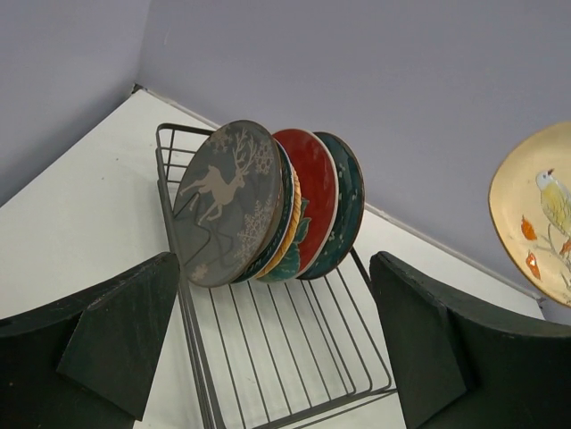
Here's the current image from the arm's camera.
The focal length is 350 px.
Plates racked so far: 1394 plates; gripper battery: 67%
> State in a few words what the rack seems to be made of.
Dark metal wire
> how far past pixel (437, 379) is pixel (160, 51), depth-wise
Answer in a sentence.
Along the depth axis, pixel (160, 51) lies beyond pixel (437, 379) by 585 millimeters.
> How far is the rack @ (268, 349) from me, looking through this camera? Answer in a sentence.
From the viewpoint of this photo, the rack @ (268, 349) is 458 millimeters away.
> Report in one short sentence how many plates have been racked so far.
So far, 1394 plates have been racked.
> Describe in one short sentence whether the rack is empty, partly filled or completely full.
The rack is partly filled, with its near part empty.
> Give the depth of pixel (129, 105) relative to the camera. Answer in a sentence.
The camera sees pixel (129, 105) at a depth of 644 millimeters.
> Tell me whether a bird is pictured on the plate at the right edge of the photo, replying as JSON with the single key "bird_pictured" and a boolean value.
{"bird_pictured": true}
